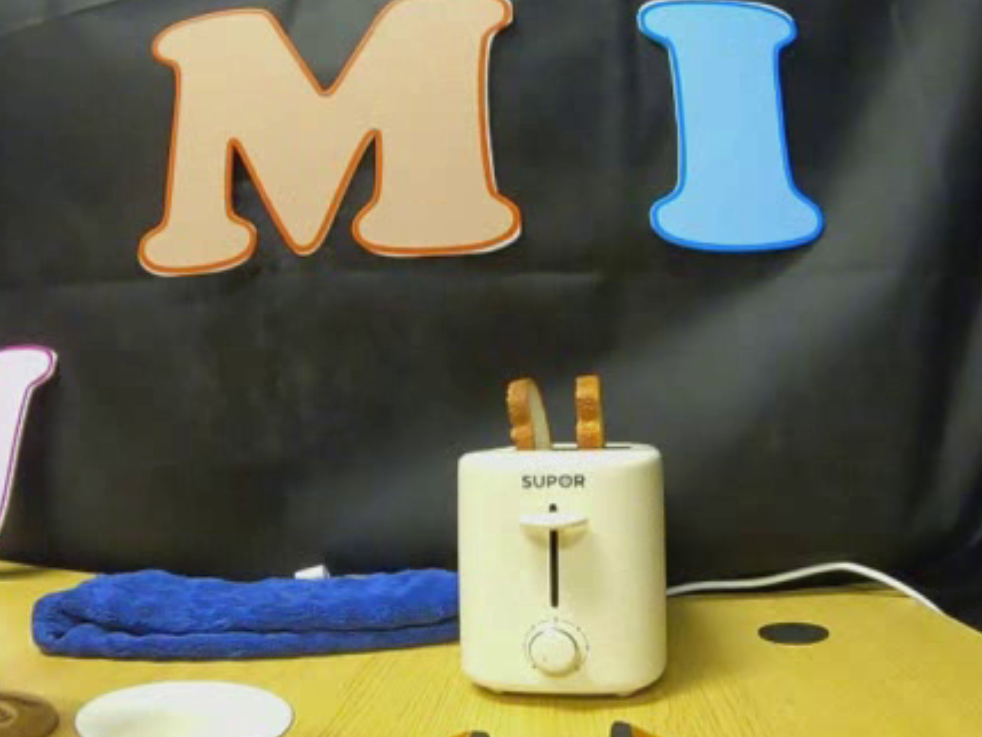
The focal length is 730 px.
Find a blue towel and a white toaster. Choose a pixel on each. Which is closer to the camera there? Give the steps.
Blue towel: at (133, 614), depth ≈ 47.3 cm
White toaster: at (561, 511), depth ≈ 42.1 cm
Compare the depths: 42.1 < 47.3
Closer to the camera: white toaster
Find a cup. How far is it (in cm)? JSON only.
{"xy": [184, 733], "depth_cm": 24.8}
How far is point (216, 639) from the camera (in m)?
0.479
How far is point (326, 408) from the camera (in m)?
0.702
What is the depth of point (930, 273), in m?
0.615
